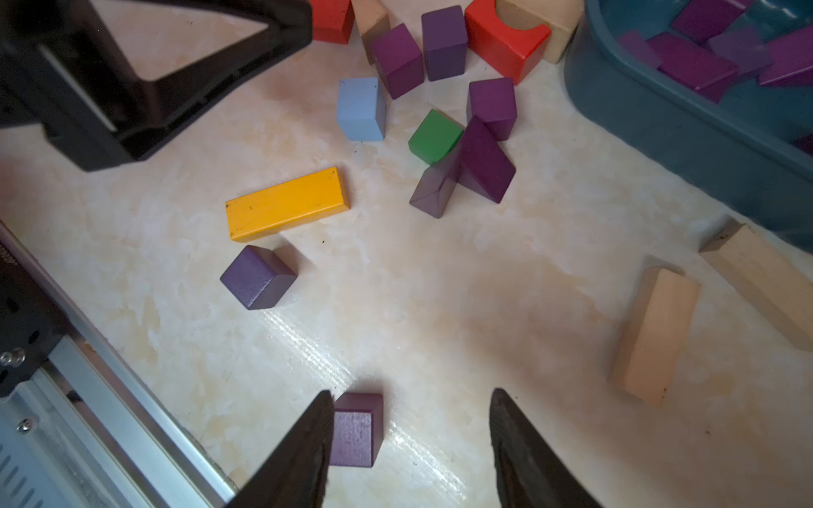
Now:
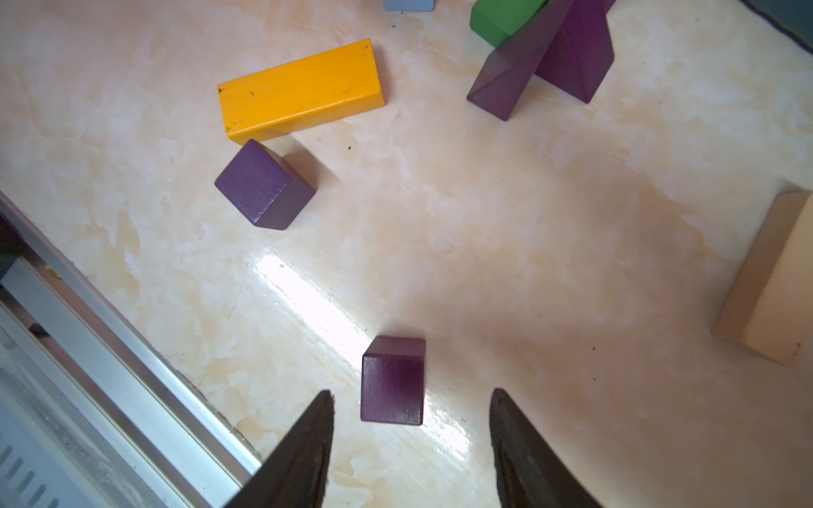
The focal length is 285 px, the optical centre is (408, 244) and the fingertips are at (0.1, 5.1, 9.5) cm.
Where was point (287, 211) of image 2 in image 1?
[274, 294]
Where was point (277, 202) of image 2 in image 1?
[265, 290]
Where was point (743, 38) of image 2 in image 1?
[607, 152]
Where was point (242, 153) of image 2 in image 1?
[240, 256]
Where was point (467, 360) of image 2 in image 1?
[416, 410]
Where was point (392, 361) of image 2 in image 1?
[356, 414]
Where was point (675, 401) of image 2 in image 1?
[584, 440]
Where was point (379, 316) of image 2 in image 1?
[345, 375]
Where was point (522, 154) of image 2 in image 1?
[452, 242]
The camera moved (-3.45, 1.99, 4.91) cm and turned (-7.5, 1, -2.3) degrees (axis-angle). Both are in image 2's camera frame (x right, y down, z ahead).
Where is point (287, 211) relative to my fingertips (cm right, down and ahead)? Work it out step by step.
Match in image 1: (274, 294)
Lens distortion: small, but non-square pixels can throw off triangulation
Estimated depth ≈ 15.6 cm
Right of the camera = (x - centre x) × depth / focal length = (287 - 408) × 15.6 / 285 = -6.6 cm
Down from the camera = (y - centre y) × depth / focal length = (211 - 244) × 15.6 / 285 = -1.8 cm
From the fingertips = (right, down, depth) - fingertips = (-6.6, -1.8, 15.6) - (0.1, 5.1, 9.5) = (-6.7, -6.9, 6.1) cm
Between the fingers? no
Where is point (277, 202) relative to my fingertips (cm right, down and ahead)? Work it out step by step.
Match in image 1: (265, 290)
Lens distortion: small, but non-square pixels can throw off triangulation
Estimated depth ≈ 14.2 cm
Right of the camera ≈ -6.5 cm
Down from the camera ≈ -1.9 cm
From the fingertips = (right, down, depth) - fingertips = (-6.5, -1.9, 14.2) - (0.1, 5.1, 9.5) = (-6.6, -7.0, 4.7) cm
Between the fingers? no
